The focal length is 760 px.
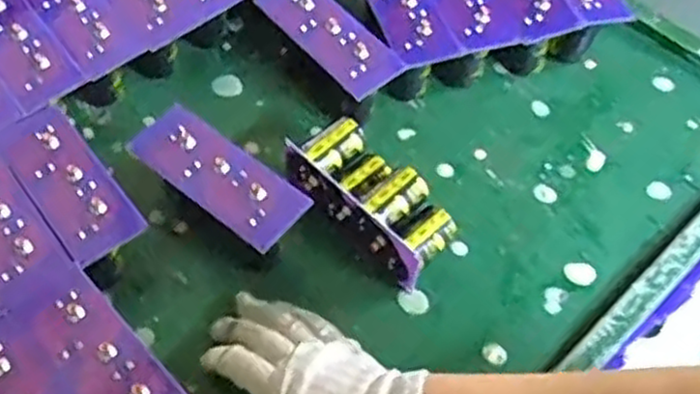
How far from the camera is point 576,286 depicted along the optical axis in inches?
23.06

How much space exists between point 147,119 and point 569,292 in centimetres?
36.9

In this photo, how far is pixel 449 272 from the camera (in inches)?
22.57

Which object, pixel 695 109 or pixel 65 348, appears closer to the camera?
pixel 65 348

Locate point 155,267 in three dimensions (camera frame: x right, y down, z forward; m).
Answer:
(-0.146, 0.053, 0.562)

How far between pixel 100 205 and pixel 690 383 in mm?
388

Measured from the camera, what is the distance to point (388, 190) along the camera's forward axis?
560 mm

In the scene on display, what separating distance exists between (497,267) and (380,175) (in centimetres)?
11.3

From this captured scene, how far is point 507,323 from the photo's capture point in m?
0.57

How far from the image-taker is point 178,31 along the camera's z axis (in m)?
0.63

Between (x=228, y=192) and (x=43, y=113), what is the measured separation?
162 mm

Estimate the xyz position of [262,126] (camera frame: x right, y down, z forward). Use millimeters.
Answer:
(-76, -60, 649)

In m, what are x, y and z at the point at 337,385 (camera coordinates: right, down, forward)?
(-0.008, 0.114, 0.461)

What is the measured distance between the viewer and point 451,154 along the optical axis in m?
0.64

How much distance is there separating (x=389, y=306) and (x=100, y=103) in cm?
30.3

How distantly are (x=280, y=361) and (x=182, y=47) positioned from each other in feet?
1.04

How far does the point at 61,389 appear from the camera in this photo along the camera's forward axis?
452 millimetres

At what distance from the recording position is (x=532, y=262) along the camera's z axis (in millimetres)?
592

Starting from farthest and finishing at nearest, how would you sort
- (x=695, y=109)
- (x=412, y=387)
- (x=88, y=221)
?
1. (x=695, y=109)
2. (x=88, y=221)
3. (x=412, y=387)

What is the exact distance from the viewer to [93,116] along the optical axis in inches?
25.14

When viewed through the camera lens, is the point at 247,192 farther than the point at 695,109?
No

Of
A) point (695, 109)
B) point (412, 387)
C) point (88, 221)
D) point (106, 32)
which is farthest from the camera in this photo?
point (695, 109)
